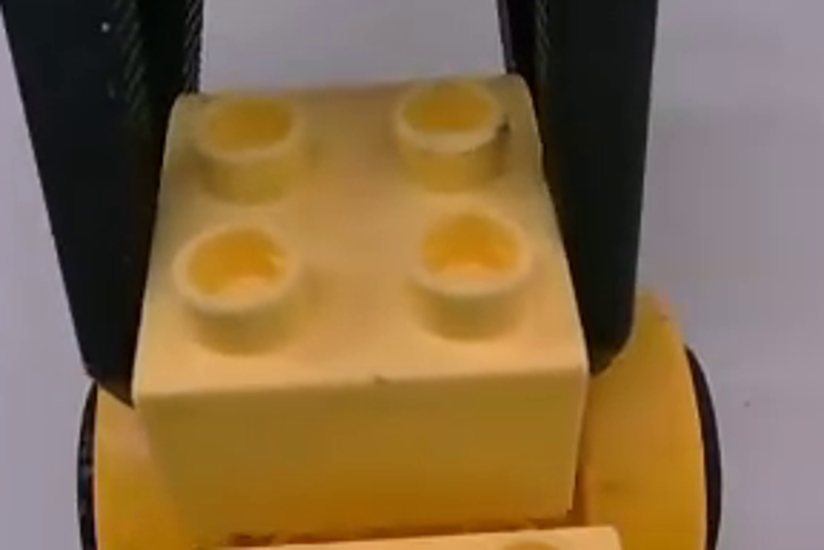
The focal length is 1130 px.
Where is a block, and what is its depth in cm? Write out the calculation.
Pixel: (364, 365)
Endpoints: (142, 325), (573, 297)
Apparent size = √((573 − 142)² + (325 − 297)²) = 432 px
Actual size ≈ 3.3 cm
Depth = focal length × actual size / apparent size = 1130 × 3.3 / 432 = 8.6 cm
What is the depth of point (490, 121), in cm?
9.3
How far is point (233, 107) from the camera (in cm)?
9.6
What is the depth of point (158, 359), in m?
0.083
